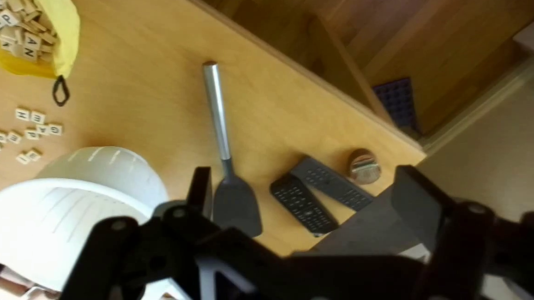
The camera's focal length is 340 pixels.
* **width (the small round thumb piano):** 0.05 m
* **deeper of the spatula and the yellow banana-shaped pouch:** The spatula
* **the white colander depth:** 0.58 m
